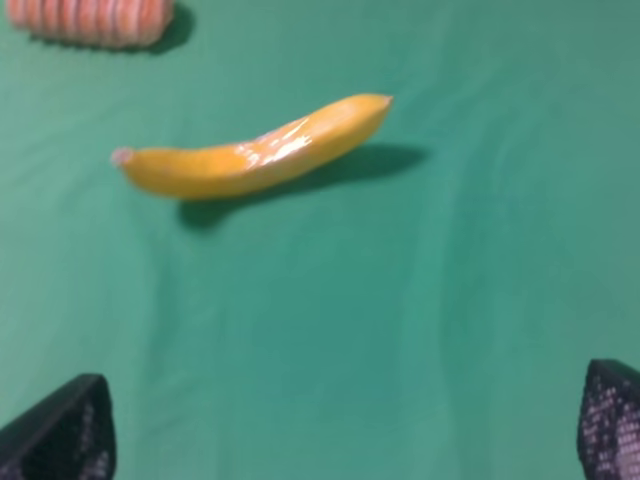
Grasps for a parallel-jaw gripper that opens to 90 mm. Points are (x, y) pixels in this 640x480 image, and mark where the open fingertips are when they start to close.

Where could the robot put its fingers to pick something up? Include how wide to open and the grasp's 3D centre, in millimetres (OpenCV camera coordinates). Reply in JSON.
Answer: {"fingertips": [[252, 136], [270, 208]], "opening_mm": 66, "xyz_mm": [-44, -51, 442]}

